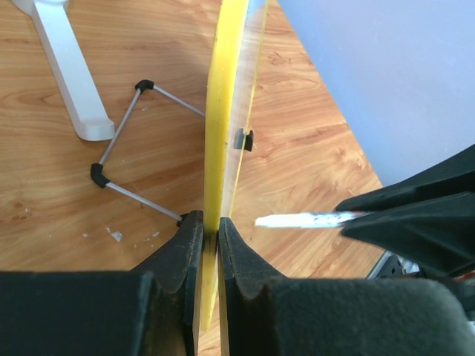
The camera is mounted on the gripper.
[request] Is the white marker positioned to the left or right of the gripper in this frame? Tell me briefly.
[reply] From the hand's current position, the white marker is to the right.
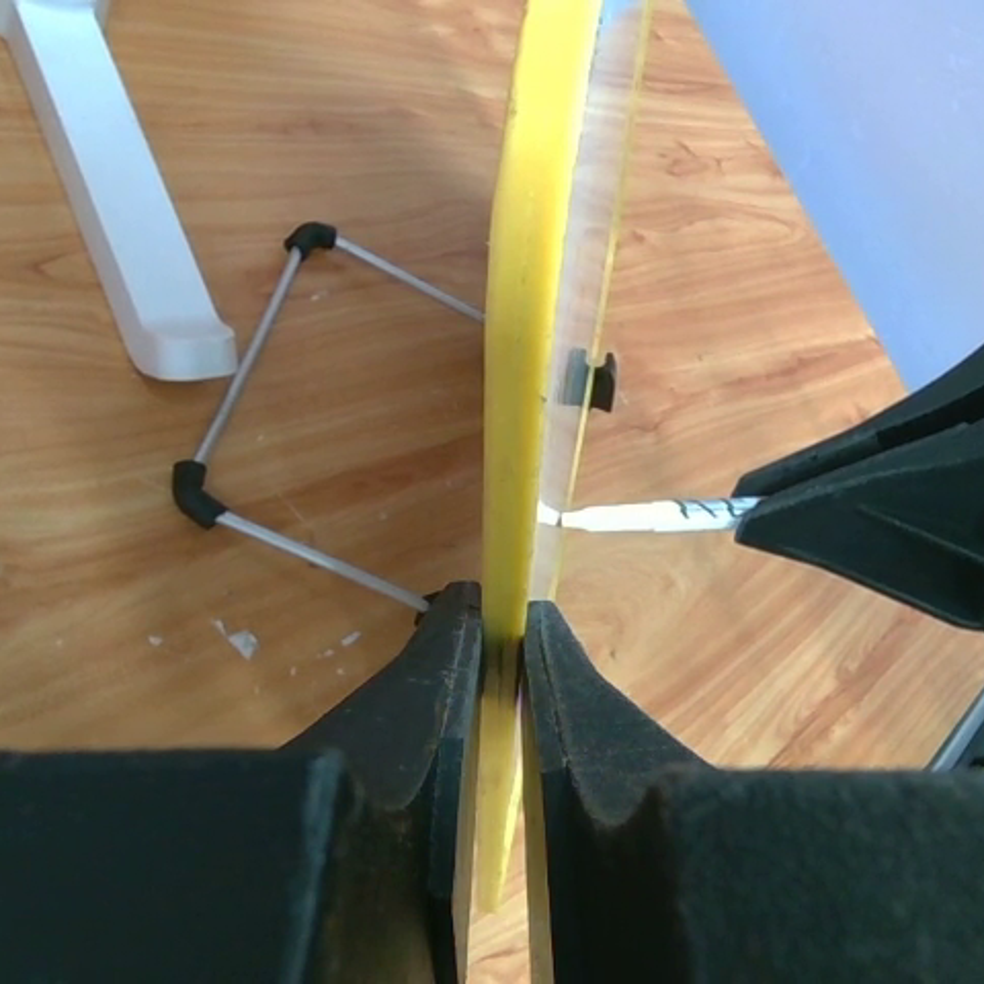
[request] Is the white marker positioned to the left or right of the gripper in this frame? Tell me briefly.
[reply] From the hand's current position, the white marker is to the right.
